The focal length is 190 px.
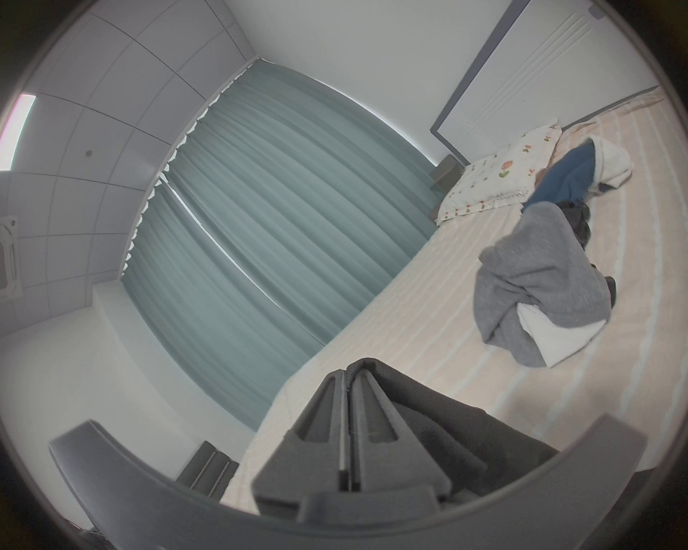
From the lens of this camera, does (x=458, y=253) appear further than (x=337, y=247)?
No

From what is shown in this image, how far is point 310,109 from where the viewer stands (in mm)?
1250

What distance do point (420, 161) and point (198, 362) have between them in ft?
9.599

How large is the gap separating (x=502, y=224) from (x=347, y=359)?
743mm

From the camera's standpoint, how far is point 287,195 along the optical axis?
135.7 cm

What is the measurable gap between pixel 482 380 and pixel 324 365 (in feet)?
2.664

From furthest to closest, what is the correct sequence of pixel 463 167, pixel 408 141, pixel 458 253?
pixel 408 141 → pixel 463 167 → pixel 458 253

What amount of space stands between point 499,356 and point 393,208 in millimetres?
1286

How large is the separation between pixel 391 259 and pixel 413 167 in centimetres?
76.8

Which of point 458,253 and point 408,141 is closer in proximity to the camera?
point 458,253

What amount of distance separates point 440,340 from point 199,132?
8.308ft

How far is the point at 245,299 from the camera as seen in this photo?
4.874 ft

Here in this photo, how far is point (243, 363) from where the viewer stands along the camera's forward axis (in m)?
1.575

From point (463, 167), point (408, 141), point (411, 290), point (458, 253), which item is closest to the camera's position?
point (458, 253)

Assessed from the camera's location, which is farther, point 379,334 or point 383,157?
point 383,157

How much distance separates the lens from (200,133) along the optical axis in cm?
130.6

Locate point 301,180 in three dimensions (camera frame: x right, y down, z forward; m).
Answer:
(-0.324, -0.742, 1.336)

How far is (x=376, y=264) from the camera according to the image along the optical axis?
1.392 meters

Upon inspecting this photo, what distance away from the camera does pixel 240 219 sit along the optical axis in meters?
1.401

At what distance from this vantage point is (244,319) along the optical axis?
4.955 feet

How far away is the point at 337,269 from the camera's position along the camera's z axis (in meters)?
1.412

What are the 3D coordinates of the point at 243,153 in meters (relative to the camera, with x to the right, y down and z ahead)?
(-0.874, -1.066, 1.322)

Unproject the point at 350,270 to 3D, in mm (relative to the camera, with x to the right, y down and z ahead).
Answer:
(58, -36, 1408)
